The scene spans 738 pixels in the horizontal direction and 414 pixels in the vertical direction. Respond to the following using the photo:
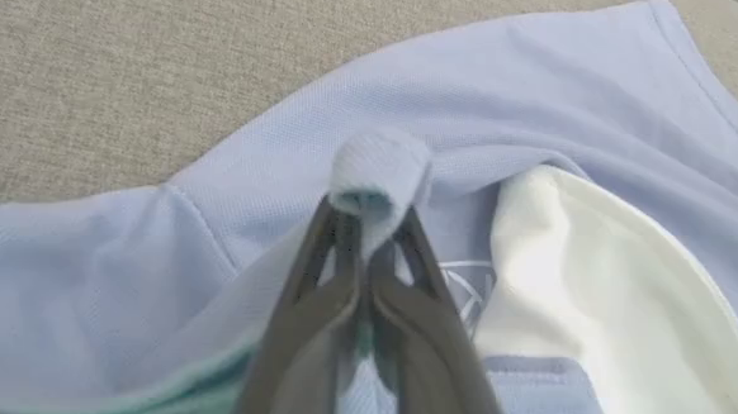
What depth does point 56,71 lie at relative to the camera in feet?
0.550

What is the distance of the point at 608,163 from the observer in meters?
0.243

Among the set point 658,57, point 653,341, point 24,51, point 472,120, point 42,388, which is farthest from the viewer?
point 658,57

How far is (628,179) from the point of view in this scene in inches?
9.68

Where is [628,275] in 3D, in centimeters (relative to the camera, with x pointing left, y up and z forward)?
(-8.3, -2.2, 20.4)

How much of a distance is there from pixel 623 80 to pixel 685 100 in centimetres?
4.9

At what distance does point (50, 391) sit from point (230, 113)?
0.091m

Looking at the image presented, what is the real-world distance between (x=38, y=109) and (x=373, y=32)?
123 mm

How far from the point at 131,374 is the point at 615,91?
231 mm

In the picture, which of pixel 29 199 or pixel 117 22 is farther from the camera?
pixel 117 22

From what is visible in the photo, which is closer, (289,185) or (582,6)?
(289,185)

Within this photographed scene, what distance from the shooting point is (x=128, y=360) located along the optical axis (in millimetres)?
145

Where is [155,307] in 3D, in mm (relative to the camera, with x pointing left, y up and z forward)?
(53, -25, 152)

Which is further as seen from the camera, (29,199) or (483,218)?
(483,218)

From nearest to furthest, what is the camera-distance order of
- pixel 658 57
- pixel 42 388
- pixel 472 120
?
pixel 42 388 < pixel 472 120 < pixel 658 57

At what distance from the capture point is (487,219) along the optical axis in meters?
0.210

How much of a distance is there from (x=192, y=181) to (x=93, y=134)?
3.0 centimetres

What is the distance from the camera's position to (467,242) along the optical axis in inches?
7.97

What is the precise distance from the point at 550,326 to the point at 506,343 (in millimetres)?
14

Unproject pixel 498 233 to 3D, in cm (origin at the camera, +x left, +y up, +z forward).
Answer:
(-4.1, -0.8, 20.0)

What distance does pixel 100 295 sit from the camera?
0.150m

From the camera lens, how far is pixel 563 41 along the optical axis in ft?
0.899

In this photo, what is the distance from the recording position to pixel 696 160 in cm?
28.8
